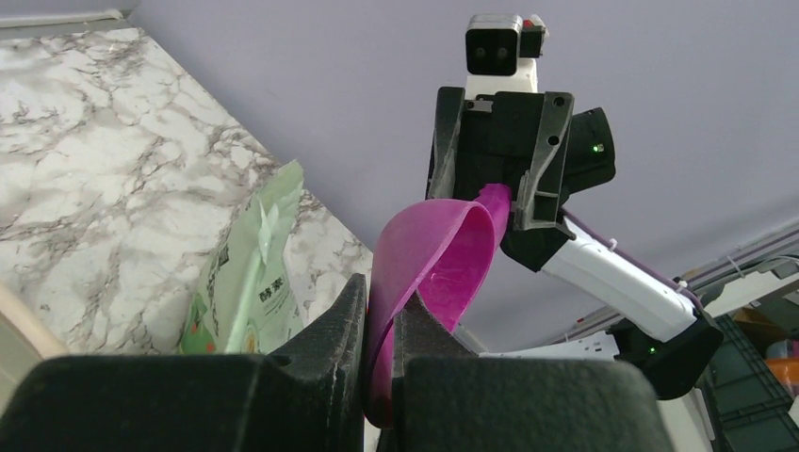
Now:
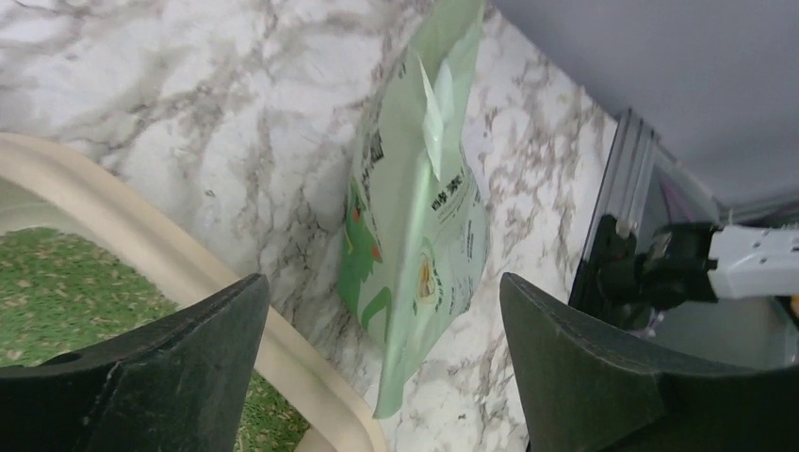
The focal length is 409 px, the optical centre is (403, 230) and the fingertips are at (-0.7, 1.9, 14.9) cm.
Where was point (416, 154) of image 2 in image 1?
[252, 251]
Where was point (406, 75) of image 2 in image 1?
[250, 209]
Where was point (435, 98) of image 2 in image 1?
[267, 220]
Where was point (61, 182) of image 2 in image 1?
out of view
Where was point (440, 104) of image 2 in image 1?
[270, 223]
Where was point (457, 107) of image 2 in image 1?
[281, 228]
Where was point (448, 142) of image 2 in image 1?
[274, 249]
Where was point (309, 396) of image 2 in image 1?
out of view
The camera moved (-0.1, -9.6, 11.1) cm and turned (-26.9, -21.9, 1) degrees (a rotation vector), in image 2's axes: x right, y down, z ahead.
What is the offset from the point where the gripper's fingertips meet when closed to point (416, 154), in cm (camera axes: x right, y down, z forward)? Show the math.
Same point in image 1: (252, 251)
Lens distortion: small
With the camera's turn undone = (252, 251) rotated by (26.9, 21.9, -1) degrees = (410, 53)
Shift in y = 53 - 154 = -101 px
Pixels from centre = 53 - 230 = -177 px
Depth = (focal length × move down - pixels from centre × move ahead) / shift = (409 × (-9.6) - (-177) × 11.1) / (-101) = (-3926.4 - (-1964.7)) / (-101) = -1961.7 / (-101) = 19.4 cm
Right of the camera = (x - centre x) × depth / focal length = (416 - 403) × 19.4 / 409 = 0.6 cm
Down from the camera = (y - centre y) × depth / focal length = (154 - 230) × 19.4 / 409 = -3.6 cm
Offset = (right, down, depth) - fingertips = (0.6, -3.6, 19.4) - (-0.7, 1.9, 14.9) = (1.3, -5.5, 4.5) cm
Between the fingers? no
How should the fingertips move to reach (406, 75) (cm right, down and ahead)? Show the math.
Same point in image 1: (250, 209)
Lens distortion: small
With the camera's turn undone = (250, 209) rotated by (26.9, 21.9, -1) degrees = (404, 4)
Shift in y = 4 - 75 = -71 px
Pixels from centre = 4 - 230 = -226 px
Depth = (focal length × move down - pixels from centre × move ahead) / shift = (409 × (-9.6) - (-226) × 11.1) / (-71) = (-3926.4 - (-2508.6)) / (-71) = -1417.8 / (-71) = 20.0 cm
Right of the camera = (x - centre x) × depth / focal length = (406 - 403) × 20.0 / 409 = 0.1 cm
Down from the camera = (y - centre y) × depth / focal length = (75 - 230) × 20.0 / 409 = -7.6 cm
Offset = (right, down, depth) - fingertips = (0.1, -7.6, 20.0) - (-0.7, 1.9, 14.9) = (0.8, -9.5, 5.1) cm
Between the fingers? no
